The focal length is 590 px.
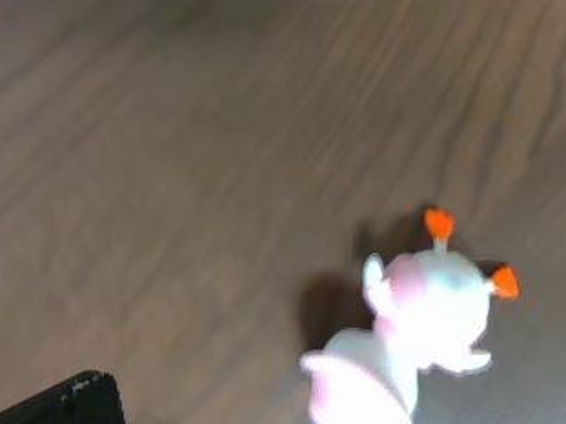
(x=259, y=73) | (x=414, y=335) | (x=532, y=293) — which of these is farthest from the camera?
(x=259, y=73)

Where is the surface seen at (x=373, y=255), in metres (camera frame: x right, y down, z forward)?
(0.046, 0.022, 0.292)

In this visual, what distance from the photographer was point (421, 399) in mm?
311

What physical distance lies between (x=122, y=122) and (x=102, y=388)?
263mm

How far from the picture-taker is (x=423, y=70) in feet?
1.055

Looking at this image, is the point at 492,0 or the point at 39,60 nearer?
the point at 492,0

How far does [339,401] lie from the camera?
26.6 cm

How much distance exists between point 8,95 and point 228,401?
207 mm

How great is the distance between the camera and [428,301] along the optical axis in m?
0.270

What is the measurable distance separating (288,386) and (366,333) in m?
0.061

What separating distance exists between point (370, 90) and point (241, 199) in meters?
0.093

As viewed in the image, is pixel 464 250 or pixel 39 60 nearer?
pixel 464 250

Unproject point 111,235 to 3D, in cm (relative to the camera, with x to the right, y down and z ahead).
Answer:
(-9.0, 1.3, 34.3)

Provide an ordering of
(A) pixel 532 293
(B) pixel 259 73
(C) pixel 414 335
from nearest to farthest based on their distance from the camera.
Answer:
(C) pixel 414 335 < (A) pixel 532 293 < (B) pixel 259 73

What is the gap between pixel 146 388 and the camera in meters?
0.335

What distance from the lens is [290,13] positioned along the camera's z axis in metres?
0.335

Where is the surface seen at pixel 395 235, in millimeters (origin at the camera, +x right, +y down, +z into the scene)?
(62, 13, 319)

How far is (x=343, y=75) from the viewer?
1.077ft

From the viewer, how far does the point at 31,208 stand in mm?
351

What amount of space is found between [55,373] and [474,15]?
0.302 m

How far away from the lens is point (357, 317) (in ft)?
1.048

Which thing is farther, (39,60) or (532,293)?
(39,60)

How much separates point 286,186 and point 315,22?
94 millimetres
